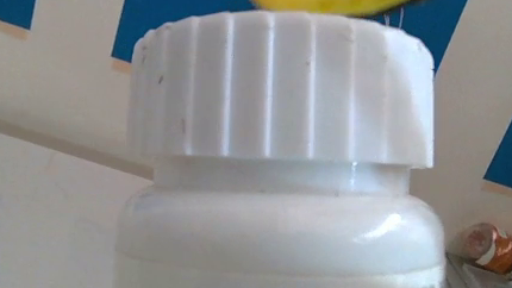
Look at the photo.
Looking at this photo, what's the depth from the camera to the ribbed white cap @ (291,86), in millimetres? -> 50
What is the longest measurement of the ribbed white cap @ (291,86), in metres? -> 0.040
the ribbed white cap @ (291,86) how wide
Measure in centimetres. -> 1.6
